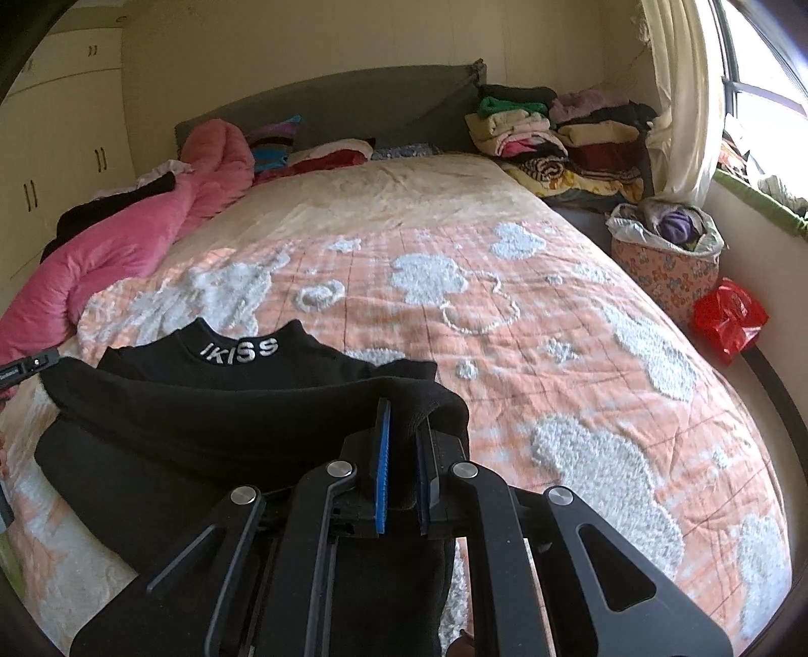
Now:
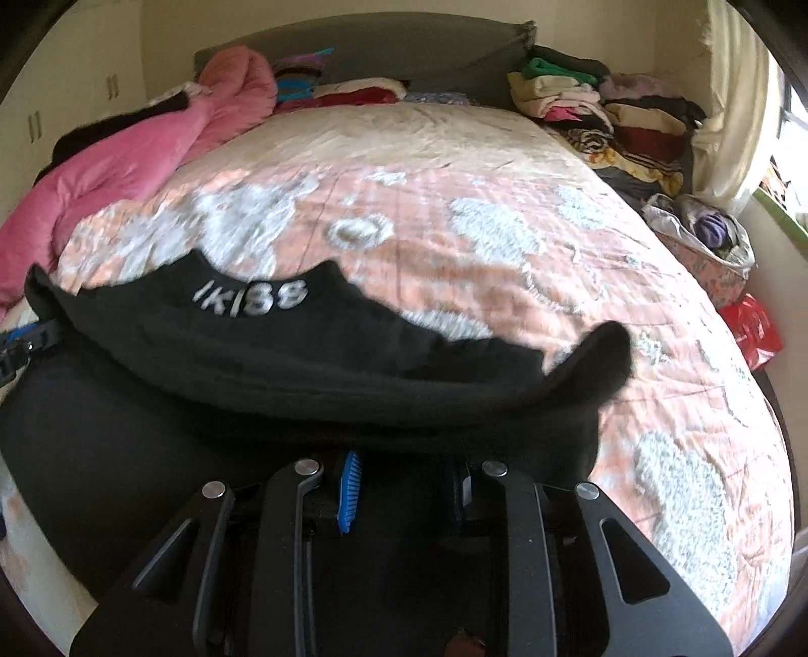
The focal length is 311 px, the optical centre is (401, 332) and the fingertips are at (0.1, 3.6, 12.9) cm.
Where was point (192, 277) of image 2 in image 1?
[197, 340]
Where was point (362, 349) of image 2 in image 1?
[314, 377]
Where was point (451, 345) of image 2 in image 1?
[373, 368]
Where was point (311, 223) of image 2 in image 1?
[283, 293]
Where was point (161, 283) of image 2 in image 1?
[174, 345]
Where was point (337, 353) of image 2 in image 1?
[297, 381]
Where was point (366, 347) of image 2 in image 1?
[317, 376]
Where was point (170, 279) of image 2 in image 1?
[180, 342]
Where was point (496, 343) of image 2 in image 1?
[400, 363]
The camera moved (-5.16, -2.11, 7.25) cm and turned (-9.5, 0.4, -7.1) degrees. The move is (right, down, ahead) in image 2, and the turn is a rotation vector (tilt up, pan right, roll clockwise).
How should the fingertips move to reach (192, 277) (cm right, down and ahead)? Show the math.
Match in image 1: (197, 340)
Lens distortion: too large to triangulate
Depth ≈ 19.8 cm
Right of the camera ≈ -16.3 cm
Down from the camera ≈ -4.3 cm
Offset = (right, down, depth) − fingertips = (-16.3, -4.3, 19.8) − (0.1, 3.6, 12.9) = (-16.4, -7.9, 6.9) cm
If I closed now, would that point be between the fingertips? no
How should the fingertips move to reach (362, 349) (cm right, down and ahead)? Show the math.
Match in image 1: (314, 377)
Lens distortion: too large to triangulate
Depth ≈ 16.5 cm
Right of the camera = (x − centre x) × depth ÷ focal length = (362 − 401) × 16.5 ÷ 311 = -2.1 cm
Down from the camera = (y − centre y) × depth ÷ focal length = (349 − 332) × 16.5 ÷ 311 = 0.9 cm
Offset = (right, down, depth) − fingertips = (-2.1, 0.9, 16.5) − (0.1, 3.6, 12.9) = (-2.2, -2.7, 3.6) cm
If I closed now, would that point be between the fingertips? no
